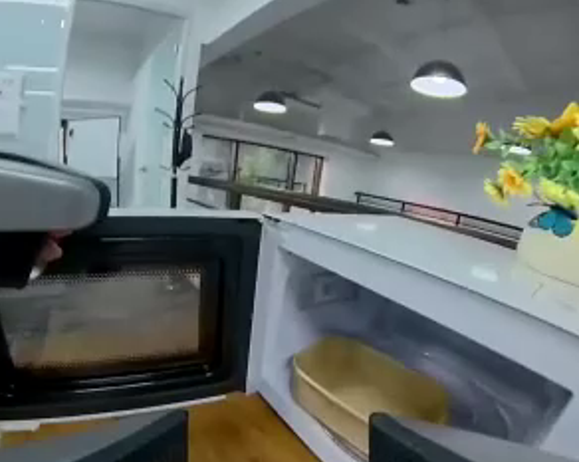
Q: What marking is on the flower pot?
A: The pot has a blue butterfly on it.
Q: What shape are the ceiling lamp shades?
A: The lamp shades are dome-shaped.
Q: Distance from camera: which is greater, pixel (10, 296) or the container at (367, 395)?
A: the container at (367, 395)
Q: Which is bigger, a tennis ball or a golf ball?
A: A tennis ball
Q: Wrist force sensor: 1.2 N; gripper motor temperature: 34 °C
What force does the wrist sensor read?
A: The wrist force sensor reads 1.2 N.
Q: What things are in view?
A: Microwave, tan container, flowers in a pot, coat rack, ceiling lamps
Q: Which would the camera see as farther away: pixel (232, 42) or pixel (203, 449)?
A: pixel (232, 42)
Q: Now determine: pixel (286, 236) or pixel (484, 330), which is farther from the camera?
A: pixel (286, 236)
